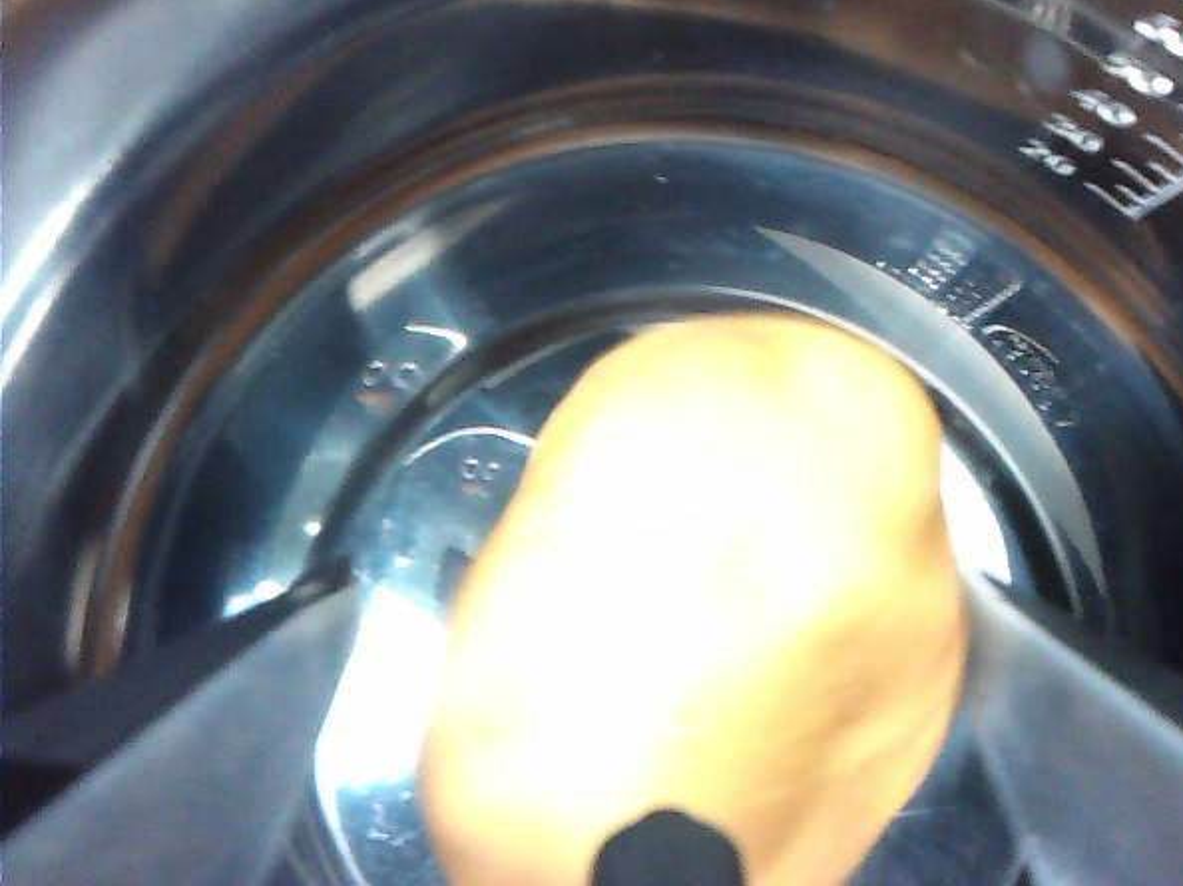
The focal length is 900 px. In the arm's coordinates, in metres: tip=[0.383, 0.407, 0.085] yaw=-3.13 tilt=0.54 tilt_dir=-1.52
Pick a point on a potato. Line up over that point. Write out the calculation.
Potato: at (696, 606)
Spot straight below the gripper: (652, 578)
Gap right in the picture ≈ 0.005 m
Gap up in the picture ≈ -0.002 m
Picture right, in the arm's axes = (cos(yaw), sin(yaw)) = (cos(-3.13), sin(-3.13)) = (-1.000, -0.012)
Picture up, in the arm's axes = (-sin(yaw), cos(yaw)) = (0.012, -1.000)
Move = gap right × picture right + gap up × picture up = 0.005 × (-1.000, -0.012) + (-0.002) × (0.012, -1.000) = (-0.005, 0.002) m
Target = tip + move = (0.383, 0.407) + (-0.005, 0.002) = (0.378, 0.409) m
Distance to move = √((-0.005)² + 0.002²) = 0.005 m
Lined up before the move (within 0.02 m)? 0.005 < 0.02, so yes
